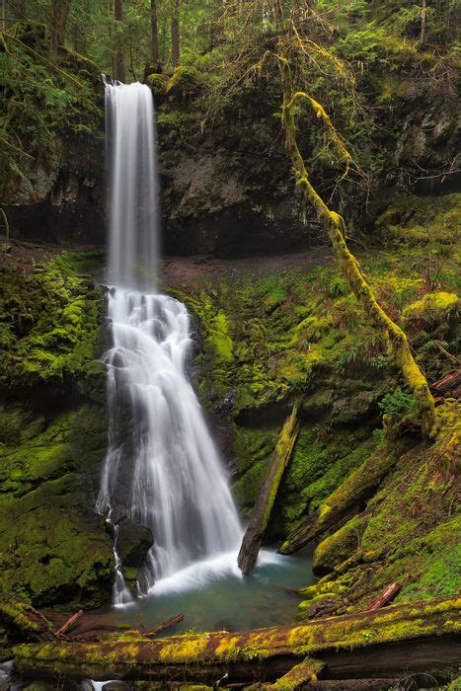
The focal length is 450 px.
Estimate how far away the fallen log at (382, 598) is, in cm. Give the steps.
Opposite edges: (370, 611), (400, 581)
Physical size ≈ 41.5 cm
Size in pixels = √((400 − 370)² + (611 − 581)²) = 42 px
Depth = focal length × physical size / size in pixels = 450 × 41.5 / 42 = 444.6 cm
